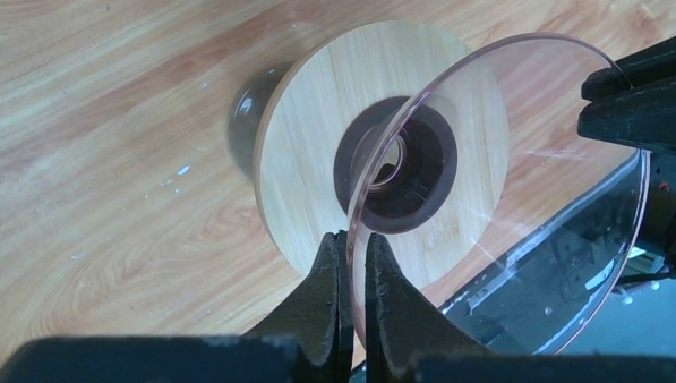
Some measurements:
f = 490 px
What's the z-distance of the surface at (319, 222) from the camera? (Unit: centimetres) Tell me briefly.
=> Approximately 19.8 cm.
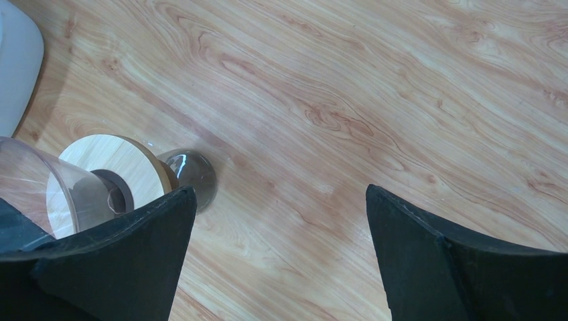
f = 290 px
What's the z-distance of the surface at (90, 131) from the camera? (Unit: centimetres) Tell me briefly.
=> Approximately 40.8 cm.
